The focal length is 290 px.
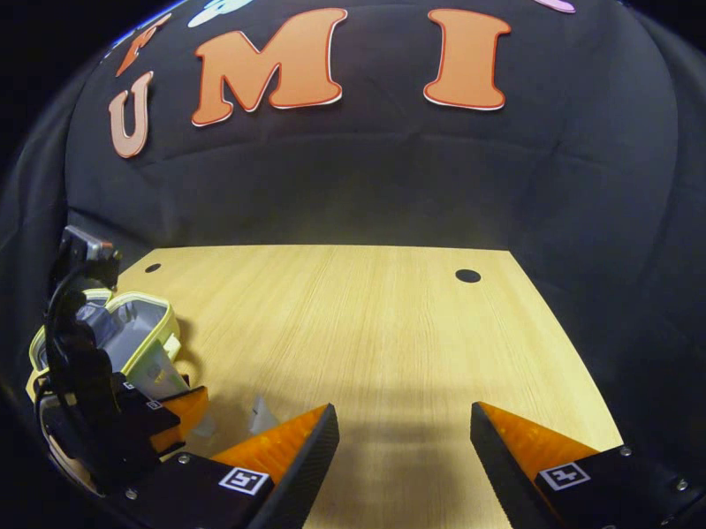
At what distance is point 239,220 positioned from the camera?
2.285 feet

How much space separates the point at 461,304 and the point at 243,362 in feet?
1.242

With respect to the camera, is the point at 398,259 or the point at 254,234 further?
the point at 254,234

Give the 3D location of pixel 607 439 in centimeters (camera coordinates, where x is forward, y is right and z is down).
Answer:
(16.7, 29.9, 23.6)

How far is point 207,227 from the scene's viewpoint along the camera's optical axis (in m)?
0.720

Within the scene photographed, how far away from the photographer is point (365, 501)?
182mm

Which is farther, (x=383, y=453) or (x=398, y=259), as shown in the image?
(x=398, y=259)

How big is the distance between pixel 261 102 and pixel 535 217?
69.5 centimetres

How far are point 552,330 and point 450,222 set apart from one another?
0.367m

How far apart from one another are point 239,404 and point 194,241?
24.58 inches

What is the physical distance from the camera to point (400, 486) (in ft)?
0.639

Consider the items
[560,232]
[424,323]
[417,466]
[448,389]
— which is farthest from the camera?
[560,232]

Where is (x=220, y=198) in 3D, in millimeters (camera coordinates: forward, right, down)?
(657, -345, -197)

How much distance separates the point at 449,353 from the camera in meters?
0.364

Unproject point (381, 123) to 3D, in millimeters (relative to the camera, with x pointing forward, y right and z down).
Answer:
(504, 45, -325)

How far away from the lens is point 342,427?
27.1 centimetres

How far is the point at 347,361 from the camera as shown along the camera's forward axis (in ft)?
1.210

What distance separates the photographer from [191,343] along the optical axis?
40.8cm

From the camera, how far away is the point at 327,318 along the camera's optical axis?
1.514 ft

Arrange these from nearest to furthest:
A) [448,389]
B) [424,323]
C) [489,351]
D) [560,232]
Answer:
[448,389]
[489,351]
[424,323]
[560,232]

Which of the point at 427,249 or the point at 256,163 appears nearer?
the point at 256,163

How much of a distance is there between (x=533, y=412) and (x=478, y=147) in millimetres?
553

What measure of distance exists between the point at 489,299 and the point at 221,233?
0.695m
